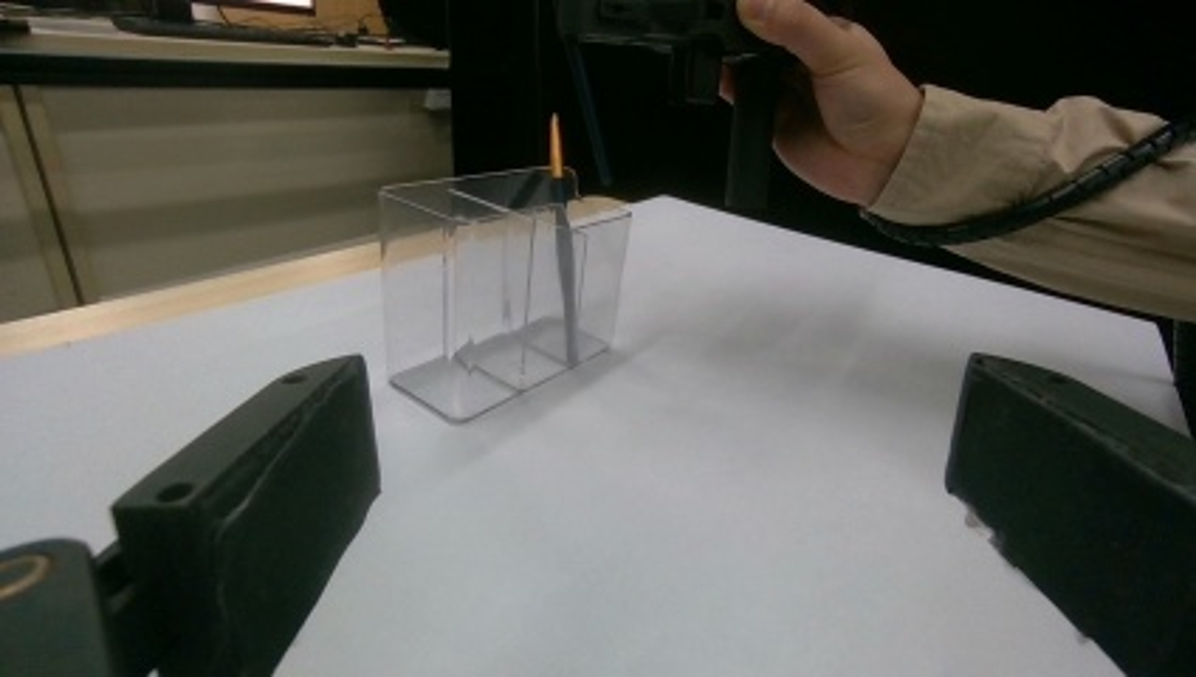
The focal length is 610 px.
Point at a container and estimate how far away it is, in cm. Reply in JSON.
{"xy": [480, 303], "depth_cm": 27.1}
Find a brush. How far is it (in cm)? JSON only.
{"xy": [562, 260], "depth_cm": 30.5}
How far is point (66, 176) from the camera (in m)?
1.162
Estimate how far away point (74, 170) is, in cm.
117.0
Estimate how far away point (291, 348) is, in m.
0.338
